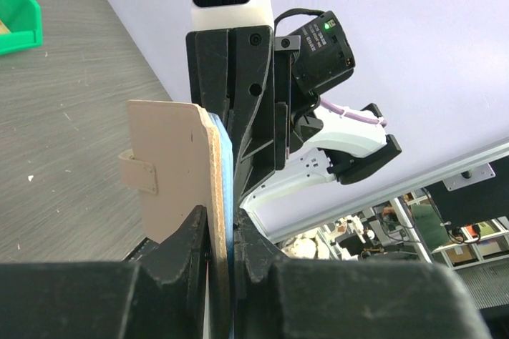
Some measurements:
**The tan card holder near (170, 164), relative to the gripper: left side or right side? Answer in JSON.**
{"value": "left"}

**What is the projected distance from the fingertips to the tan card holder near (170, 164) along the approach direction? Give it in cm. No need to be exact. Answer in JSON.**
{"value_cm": 3}

